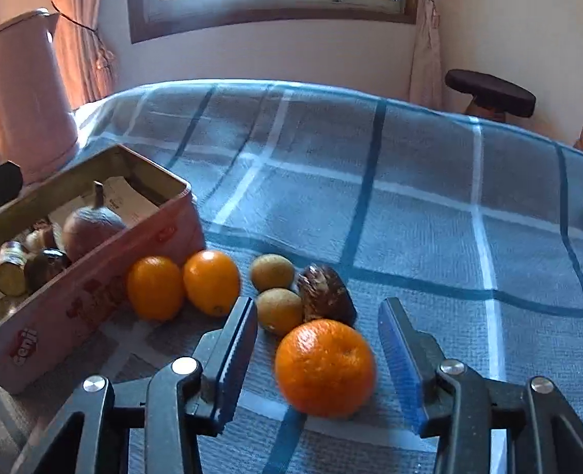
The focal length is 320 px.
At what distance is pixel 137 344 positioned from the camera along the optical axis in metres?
0.166

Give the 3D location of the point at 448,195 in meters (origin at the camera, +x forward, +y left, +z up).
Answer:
(0.263, -0.143, 0.037)

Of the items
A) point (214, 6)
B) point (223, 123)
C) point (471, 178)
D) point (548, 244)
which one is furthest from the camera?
point (214, 6)

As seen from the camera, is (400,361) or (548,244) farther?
(548,244)

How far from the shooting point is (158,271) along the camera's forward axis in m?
0.168

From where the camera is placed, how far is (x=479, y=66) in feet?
5.741

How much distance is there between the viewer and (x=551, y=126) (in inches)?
60.41

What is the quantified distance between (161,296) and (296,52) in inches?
58.89

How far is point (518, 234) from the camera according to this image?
22.6cm

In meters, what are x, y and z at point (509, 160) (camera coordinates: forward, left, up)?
(0.253, -0.215, 0.075)

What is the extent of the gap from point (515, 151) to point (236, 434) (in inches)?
13.15

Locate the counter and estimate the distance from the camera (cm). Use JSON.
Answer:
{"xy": [416, 187], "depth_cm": 27.0}

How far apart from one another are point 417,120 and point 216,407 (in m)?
0.306

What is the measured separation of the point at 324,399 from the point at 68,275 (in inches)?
5.91

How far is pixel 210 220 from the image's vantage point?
25.3 centimetres

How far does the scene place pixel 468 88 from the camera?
4.853 ft

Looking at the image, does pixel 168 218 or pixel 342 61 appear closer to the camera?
pixel 168 218

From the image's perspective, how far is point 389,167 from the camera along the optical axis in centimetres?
28.2

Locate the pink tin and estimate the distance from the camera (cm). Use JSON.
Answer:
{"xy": [69, 320], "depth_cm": 15.4}

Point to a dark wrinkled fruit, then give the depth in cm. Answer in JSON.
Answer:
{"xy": [324, 293], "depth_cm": 15.6}
